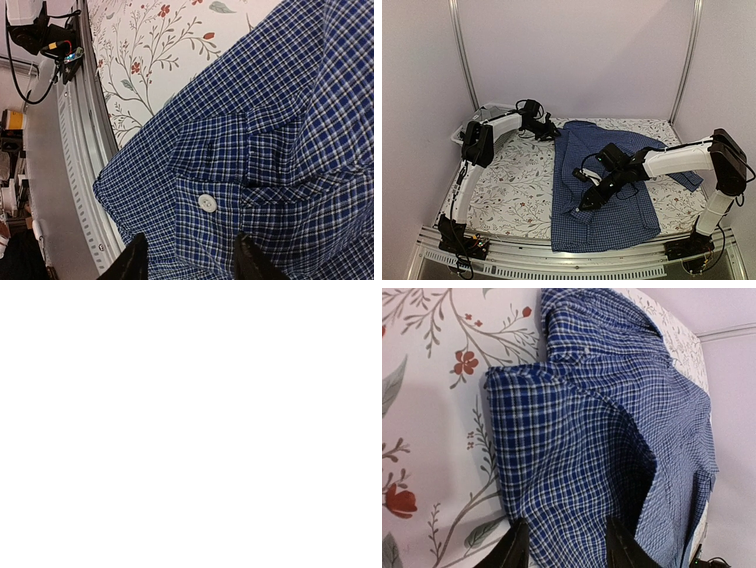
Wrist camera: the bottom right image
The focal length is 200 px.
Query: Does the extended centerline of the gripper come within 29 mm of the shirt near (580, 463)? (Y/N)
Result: Y
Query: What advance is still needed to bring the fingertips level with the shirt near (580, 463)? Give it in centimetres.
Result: Roughly 3.9 cm
